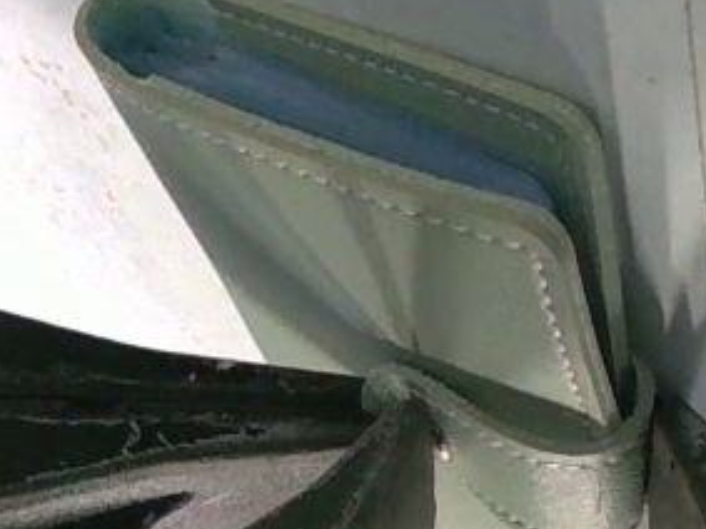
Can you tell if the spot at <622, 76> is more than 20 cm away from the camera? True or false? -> false
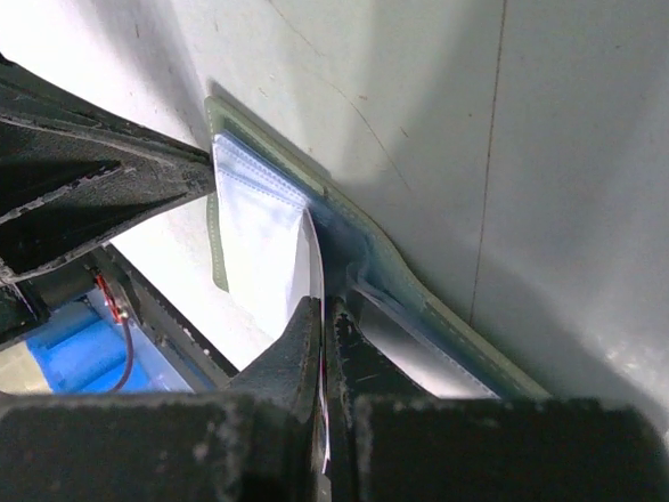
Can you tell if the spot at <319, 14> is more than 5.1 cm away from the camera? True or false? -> true
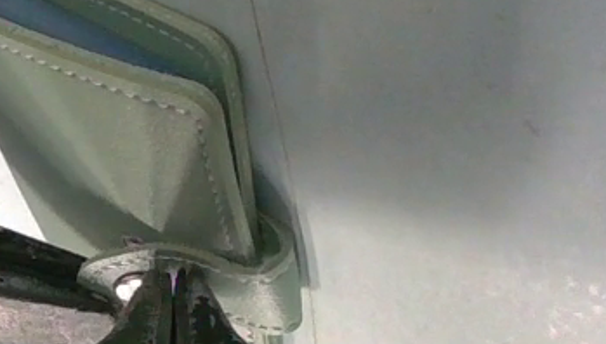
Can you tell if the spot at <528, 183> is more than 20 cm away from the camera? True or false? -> false
